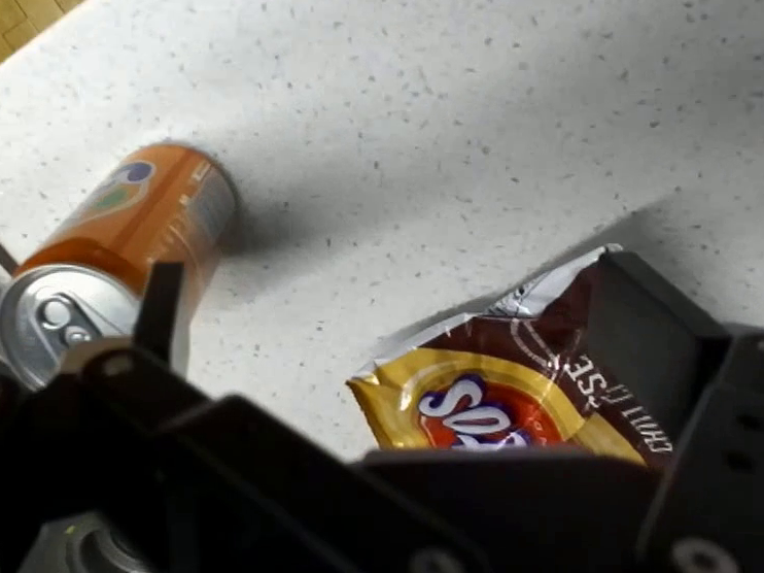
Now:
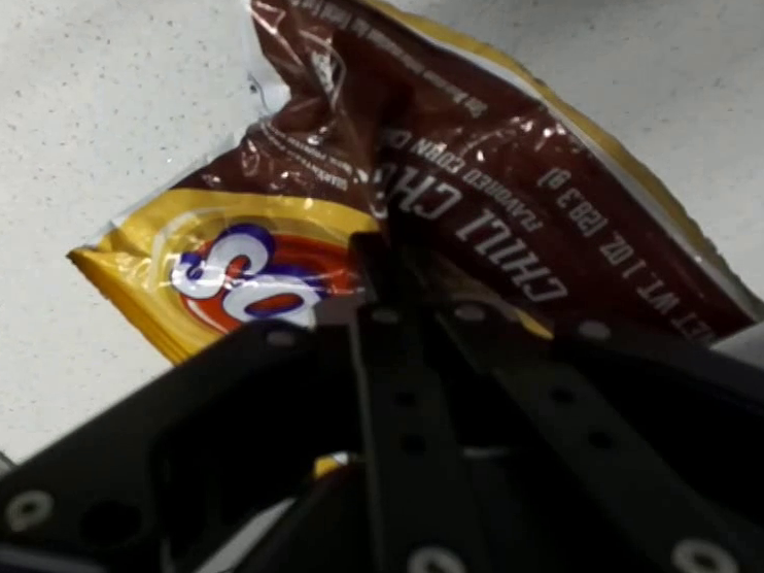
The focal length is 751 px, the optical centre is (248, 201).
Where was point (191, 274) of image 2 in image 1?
moved
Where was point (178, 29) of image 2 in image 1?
out of view
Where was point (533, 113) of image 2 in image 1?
moved
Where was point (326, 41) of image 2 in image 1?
moved
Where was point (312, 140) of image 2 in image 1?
moved
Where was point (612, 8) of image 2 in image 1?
out of view
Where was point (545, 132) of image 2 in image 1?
moved
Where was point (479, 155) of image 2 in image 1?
moved
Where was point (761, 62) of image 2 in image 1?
out of view
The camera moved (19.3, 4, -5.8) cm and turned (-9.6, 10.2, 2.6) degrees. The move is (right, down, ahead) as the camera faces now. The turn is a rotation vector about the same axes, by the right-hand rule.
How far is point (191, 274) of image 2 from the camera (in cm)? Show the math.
Same point in image 1: it moved, so can't triangulate
Depth ~ 17.3 cm
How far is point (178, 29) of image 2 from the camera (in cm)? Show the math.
Same point in image 1: out of view, so can't triangulate
Depth ~ 36.6 cm
